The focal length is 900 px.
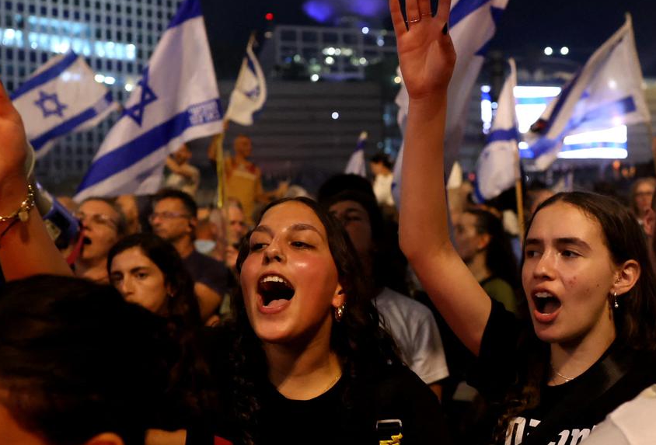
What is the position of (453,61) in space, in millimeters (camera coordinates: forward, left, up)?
(3072, -429, 549)

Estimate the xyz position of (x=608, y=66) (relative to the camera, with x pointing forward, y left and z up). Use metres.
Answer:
(9.51, -3.02, 1.69)

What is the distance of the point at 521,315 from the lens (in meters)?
4.33

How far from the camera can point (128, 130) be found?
8.18m

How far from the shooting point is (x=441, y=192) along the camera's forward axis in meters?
3.15

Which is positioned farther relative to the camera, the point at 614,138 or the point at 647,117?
the point at 614,138

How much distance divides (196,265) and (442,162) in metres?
4.08

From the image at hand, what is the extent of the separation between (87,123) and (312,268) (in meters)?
7.15

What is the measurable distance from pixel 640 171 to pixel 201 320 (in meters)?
7.18

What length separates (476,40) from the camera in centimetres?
598

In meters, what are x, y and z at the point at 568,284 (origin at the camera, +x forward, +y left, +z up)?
(2.98, -0.81, -0.21)

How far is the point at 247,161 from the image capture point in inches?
475

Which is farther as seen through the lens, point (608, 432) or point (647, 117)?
point (647, 117)

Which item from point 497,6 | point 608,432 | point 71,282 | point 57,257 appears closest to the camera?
point 608,432

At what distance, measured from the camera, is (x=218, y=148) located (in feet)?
31.2

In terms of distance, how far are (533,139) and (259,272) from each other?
28.1 feet

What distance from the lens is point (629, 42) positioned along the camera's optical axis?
9.44 m

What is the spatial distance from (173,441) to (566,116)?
24.0 ft

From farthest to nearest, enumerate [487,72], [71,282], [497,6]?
[487,72], [497,6], [71,282]

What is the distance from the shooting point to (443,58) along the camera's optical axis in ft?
9.88

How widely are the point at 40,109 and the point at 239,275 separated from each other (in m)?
6.63

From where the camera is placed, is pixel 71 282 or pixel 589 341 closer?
pixel 71 282

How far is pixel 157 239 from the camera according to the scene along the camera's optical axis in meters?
4.89
